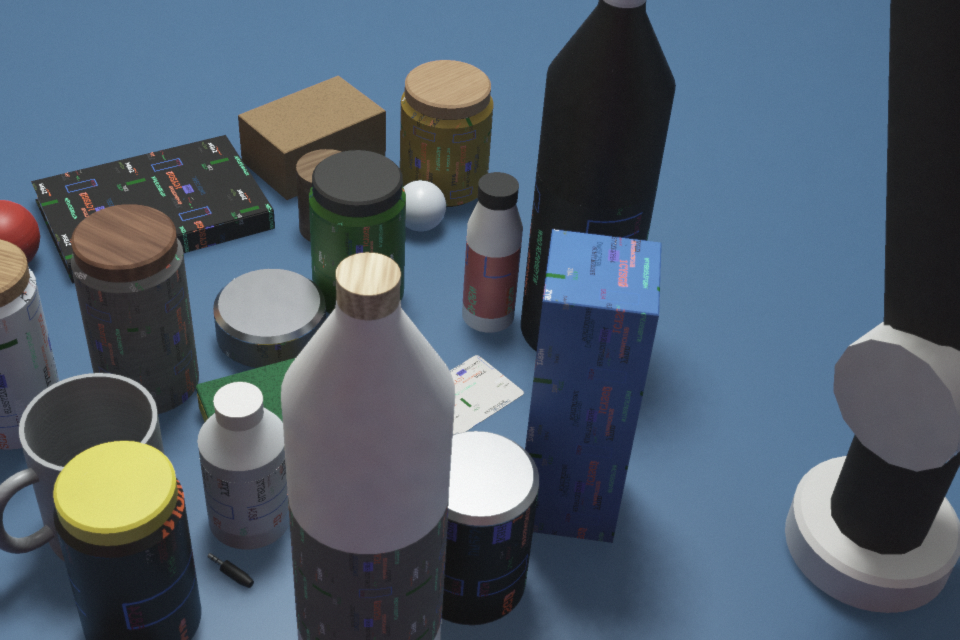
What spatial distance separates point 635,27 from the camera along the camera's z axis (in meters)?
0.839

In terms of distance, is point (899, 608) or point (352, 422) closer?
point (352, 422)

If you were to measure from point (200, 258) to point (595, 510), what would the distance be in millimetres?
415

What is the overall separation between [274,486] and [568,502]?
0.193 meters

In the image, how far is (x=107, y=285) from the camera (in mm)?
858

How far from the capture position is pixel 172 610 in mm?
770

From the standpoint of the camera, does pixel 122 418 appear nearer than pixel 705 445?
Yes

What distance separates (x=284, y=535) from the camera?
2.874ft

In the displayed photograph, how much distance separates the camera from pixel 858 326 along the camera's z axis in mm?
1062

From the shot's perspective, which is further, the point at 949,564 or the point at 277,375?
the point at 277,375

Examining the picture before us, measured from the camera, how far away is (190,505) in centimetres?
89.0

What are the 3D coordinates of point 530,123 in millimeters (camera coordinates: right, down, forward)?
(49, -189, 1249)

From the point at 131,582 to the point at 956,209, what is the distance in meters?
0.497

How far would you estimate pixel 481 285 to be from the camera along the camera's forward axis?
100.0cm

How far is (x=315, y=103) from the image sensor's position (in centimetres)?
116.2

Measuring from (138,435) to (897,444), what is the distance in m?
0.486

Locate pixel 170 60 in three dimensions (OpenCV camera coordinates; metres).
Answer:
(-0.308, -0.258, 1.295)
